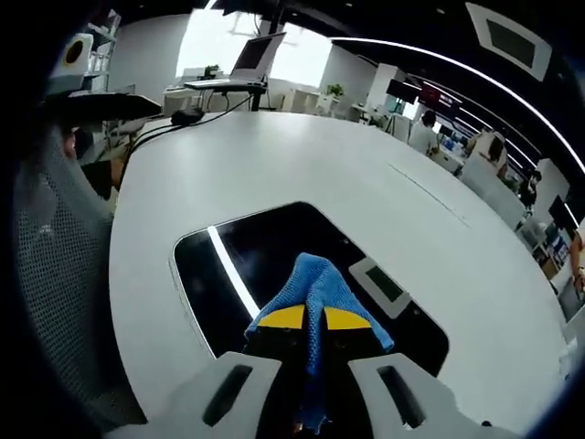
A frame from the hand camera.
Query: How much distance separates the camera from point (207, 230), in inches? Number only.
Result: 6.4
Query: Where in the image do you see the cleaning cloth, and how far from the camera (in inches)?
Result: (315, 283), 4.9 inches
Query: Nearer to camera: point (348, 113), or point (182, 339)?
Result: point (182, 339)
